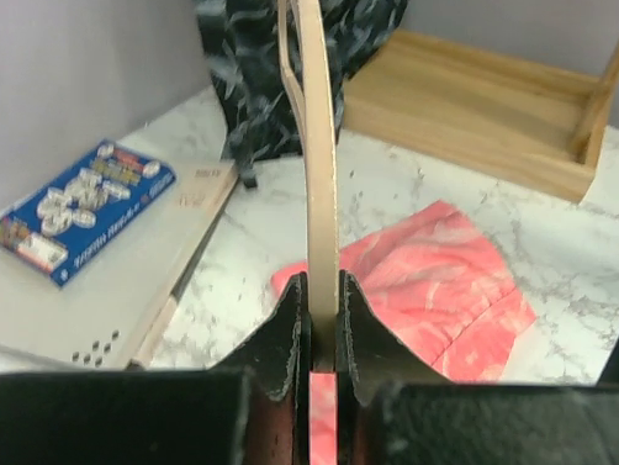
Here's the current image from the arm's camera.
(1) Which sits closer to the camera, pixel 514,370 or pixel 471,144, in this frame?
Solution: pixel 514,370
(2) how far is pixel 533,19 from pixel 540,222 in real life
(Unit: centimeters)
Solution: ~37.7 cm
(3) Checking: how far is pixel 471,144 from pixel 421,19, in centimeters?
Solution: ~38.0 cm
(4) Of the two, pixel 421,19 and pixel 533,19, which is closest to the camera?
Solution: pixel 533,19
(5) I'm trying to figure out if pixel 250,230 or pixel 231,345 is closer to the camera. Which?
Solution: pixel 231,345
